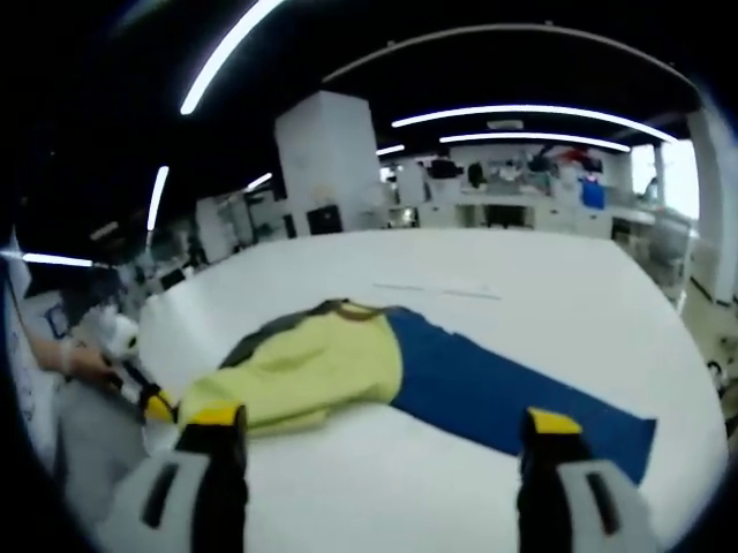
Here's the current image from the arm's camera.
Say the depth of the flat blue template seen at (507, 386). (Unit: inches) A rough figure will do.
9 in.
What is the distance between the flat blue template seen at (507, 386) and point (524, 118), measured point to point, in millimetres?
6598 mm.
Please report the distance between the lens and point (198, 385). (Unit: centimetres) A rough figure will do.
25 cm.
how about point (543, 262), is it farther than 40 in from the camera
No.
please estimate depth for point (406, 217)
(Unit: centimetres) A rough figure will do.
310 cm.
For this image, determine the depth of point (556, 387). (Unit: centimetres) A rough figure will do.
21 cm.
